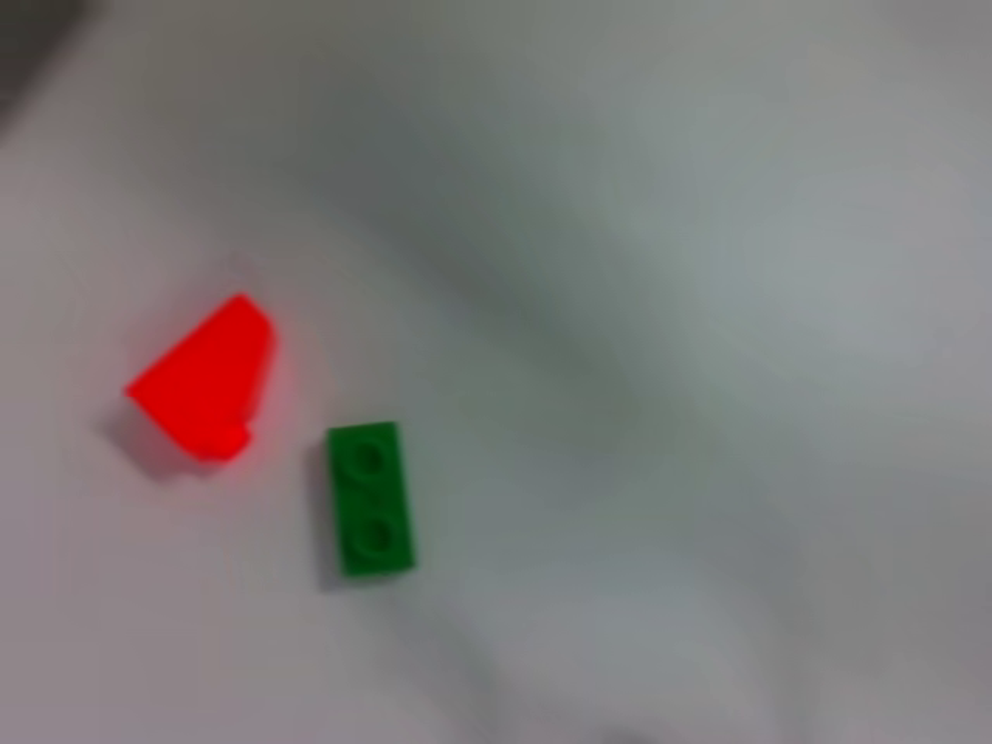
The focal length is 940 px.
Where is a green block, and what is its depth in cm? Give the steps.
Location: (369, 499)
Edges: (359, 425), (376, 579)
Size in the image = √((376 - 359)² + (579 - 425)²) = 155 px
Physical size ≈ 3.3 cm
Depth = focal length × physical size / size in the image = 940 × 3.3 / 155 = 20.0 cm
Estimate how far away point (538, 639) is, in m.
0.204
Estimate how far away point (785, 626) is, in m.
0.210
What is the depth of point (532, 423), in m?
0.214
